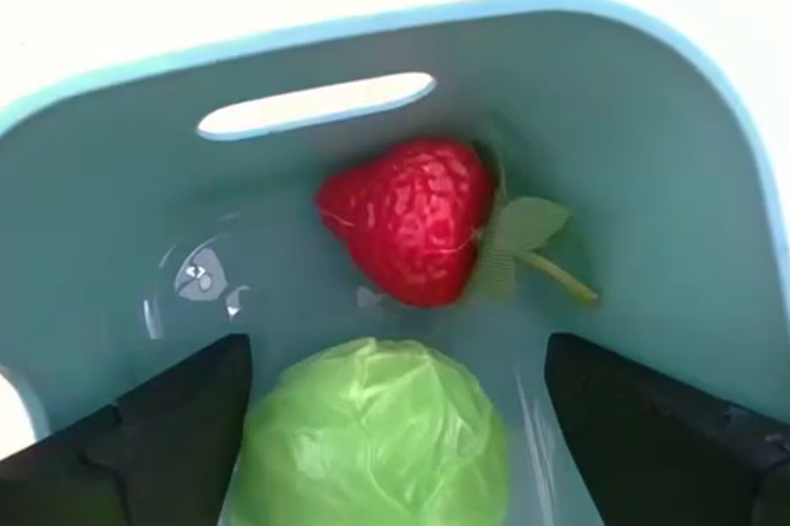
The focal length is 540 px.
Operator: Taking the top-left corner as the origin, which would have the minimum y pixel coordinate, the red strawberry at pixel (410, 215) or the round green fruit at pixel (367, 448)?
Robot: The red strawberry
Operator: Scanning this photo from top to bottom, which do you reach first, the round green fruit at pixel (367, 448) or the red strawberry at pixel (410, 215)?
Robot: The red strawberry
